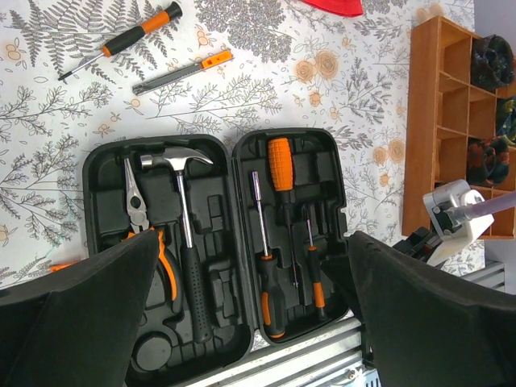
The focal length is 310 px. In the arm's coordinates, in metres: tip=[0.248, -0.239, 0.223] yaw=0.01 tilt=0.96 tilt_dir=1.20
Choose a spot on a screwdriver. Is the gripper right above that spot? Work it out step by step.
Screwdriver: at (127, 38)
Where the gripper would land: (166, 214)
Gap right in the image ≈ -0.035 m
Gap up in the image ≈ 0.175 m
Image right, in the arm's axes = (cos(yaw), sin(yaw)) = (cos(0.01), sin(0.01)) = (1.000, 0.010)
Image up, in the arm's axes = (-sin(yaw), cos(yaw)) = (-0.010, 1.000)
Move = gap right * image right + gap up * image up = -0.035 * (1.000, 0.010) + 0.175 * (-0.010, 1.000) = (-0.037, 0.175) m
Target = tip + move = (0.248, -0.239) + (-0.037, 0.175) = (0.211, -0.064) m
Distance to move = sqrt((-0.037)^2 + 0.175^2) = 0.179 m
Lined up (within 0.02 m)? 0.179 >= 0.02, so no
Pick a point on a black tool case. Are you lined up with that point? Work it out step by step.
Black tool case: at (219, 189)
Where the gripper would land: (166, 214)
Gap right in the image ≈ 0.056 m
Gap up in the image ≈ 0.026 m
Image right, in the arm's axes = (cos(yaw), sin(yaw)) = (cos(0.01), sin(0.01)) = (1.000, 0.010)
Image up, in the arm's axes = (-sin(yaw), cos(yaw)) = (-0.010, 1.000)
Move = gap right * image right + gap up * image up = 0.056 * (1.000, 0.010) + 0.026 * (-0.010, 1.000) = (0.056, 0.027) m
Target = tip + move = (0.248, -0.239) + (0.056, 0.027) = (0.304, -0.212) m
Distance to move = sqrt(0.056^2 + 0.027^2) = 0.062 m
Lined up (within 0.02 m)? 0.062 >= 0.02, so no
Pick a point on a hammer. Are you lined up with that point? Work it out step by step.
Hammer: at (174, 157)
Where the gripper would land: (166, 214)
Gap right in the image ≈ 0.009 m
Gap up in the image ≈ 0.058 m
Image right, in the arm's axes = (cos(yaw), sin(yaw)) = (cos(0.01), sin(0.01)) = (1.000, 0.010)
Image up, in the arm's axes = (-sin(yaw), cos(yaw)) = (-0.010, 1.000)
Move = gap right * image right + gap up * image up = 0.009 * (1.000, 0.010) + 0.058 * (-0.010, 1.000) = (0.008, 0.058) m
Target = tip + move = (0.248, -0.239) + (0.008, 0.058) = (0.256, -0.181) m
Distance to move = sqrt(0.008^2 + 0.058^2) = 0.059 m
Lined up (within 0.02 m)? 0.059 >= 0.02, so no
